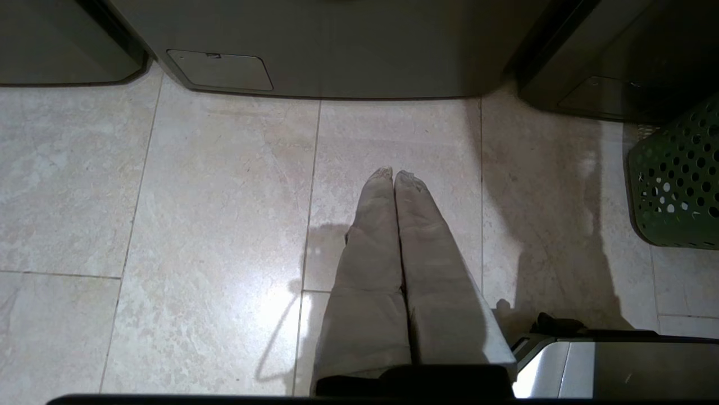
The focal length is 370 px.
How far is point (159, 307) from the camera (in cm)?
67.0
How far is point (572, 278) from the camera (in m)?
0.69
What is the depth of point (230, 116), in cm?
74.1
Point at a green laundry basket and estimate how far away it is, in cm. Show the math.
Pixel: (672, 162)
Endpoints: (673, 121), (673, 246)
Span in the image = 246 - 121 = 125 px
Real span ≈ 21.3 cm
Depth = focal length × real span / span in the image = 370 × 21.3 / 125 = 63.0 cm
